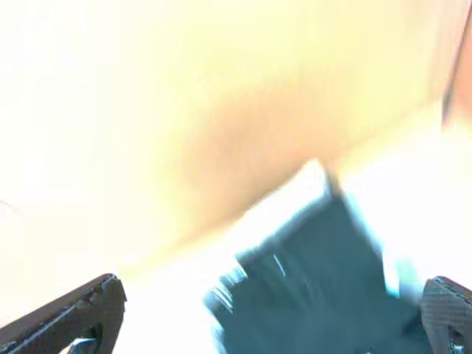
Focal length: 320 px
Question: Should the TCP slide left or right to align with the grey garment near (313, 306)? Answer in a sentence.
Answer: Horizontally, the grey garment near (313, 306) is offset from the gripper to the right.

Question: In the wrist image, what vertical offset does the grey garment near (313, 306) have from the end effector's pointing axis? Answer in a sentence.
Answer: The vertical component of the grey garment near (313, 306)'s offset from the gripper axis, in the wrist image, is 0.224 meters down.

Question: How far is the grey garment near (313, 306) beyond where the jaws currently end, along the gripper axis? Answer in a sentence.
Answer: Moving straight along its axis, the tool tip reaches the level of the grey garment near (313, 306) after 0.205 meters.

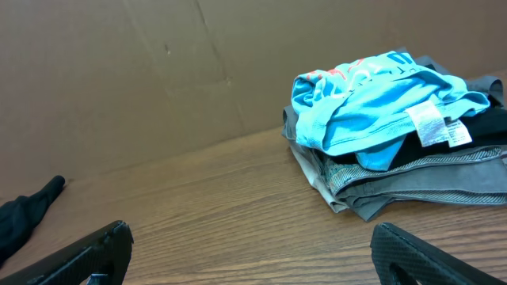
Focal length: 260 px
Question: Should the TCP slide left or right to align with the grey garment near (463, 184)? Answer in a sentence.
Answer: Horizontally, the grey garment near (463, 184) is offset from the gripper to the right.

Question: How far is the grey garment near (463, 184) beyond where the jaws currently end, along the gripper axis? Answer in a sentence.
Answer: Moving straight along its axis, the tool tip reaches the level of the grey garment near (463, 184) after 0.165 meters.

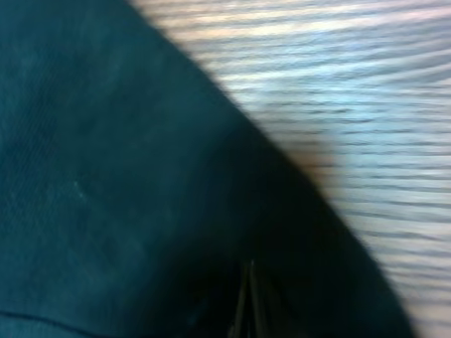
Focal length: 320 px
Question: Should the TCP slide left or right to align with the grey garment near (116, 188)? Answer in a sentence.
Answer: Horizontally, the grey garment near (116, 188) is offset from the gripper to the left.

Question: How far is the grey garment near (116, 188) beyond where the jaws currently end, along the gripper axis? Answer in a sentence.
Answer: Moving straight along its axis, the tool tip reaches the level of the grey garment near (116, 188) after 0.027 meters.

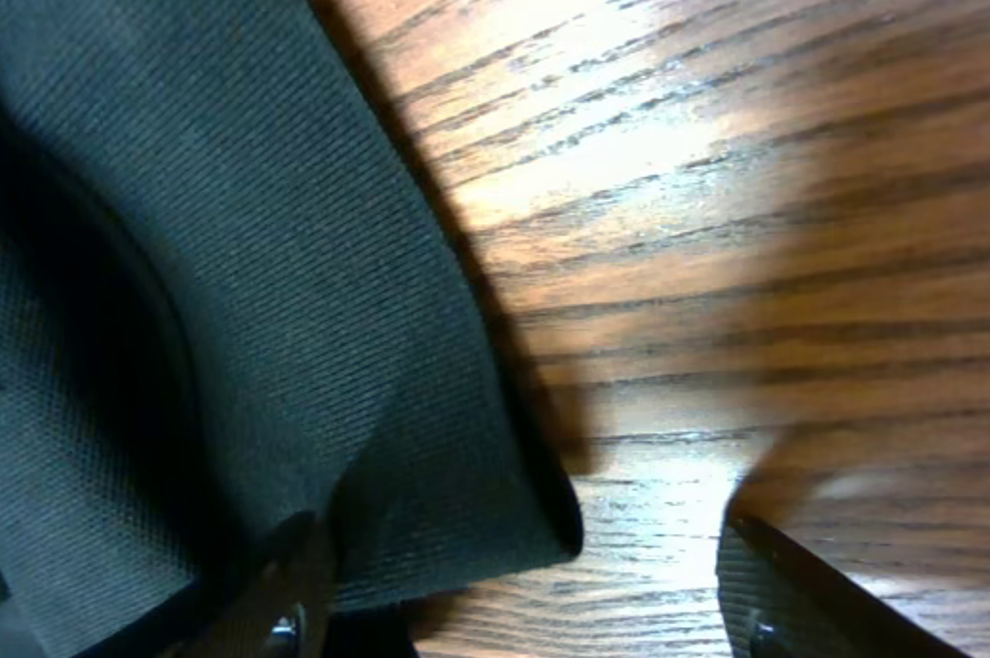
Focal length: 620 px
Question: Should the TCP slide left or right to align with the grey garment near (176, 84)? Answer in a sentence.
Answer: Horizontally, the grey garment near (176, 84) is offset from the gripper to the left.

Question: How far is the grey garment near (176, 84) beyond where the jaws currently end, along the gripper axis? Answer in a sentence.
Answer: Moving straight along its axis, the tool tip reaches the level of the grey garment near (176, 84) after 0.017 meters.

